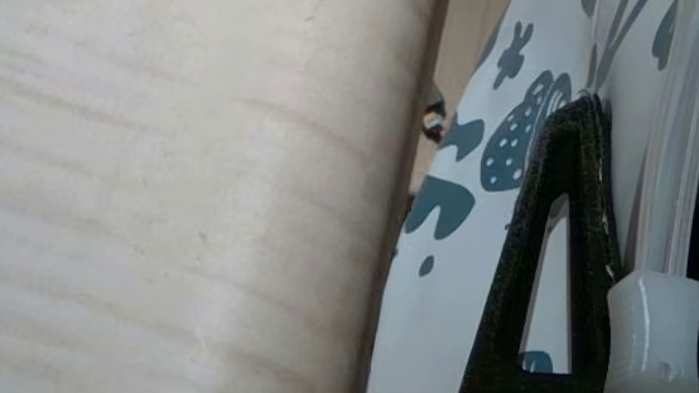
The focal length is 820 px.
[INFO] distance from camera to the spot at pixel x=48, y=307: 0.237 m
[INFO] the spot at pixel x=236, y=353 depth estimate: 0.228 m
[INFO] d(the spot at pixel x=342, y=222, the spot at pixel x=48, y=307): 0.079 m
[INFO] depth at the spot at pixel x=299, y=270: 0.240 m
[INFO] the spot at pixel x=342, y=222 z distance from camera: 0.250 m
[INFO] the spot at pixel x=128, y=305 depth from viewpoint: 0.234 m
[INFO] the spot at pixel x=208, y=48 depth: 0.265 m
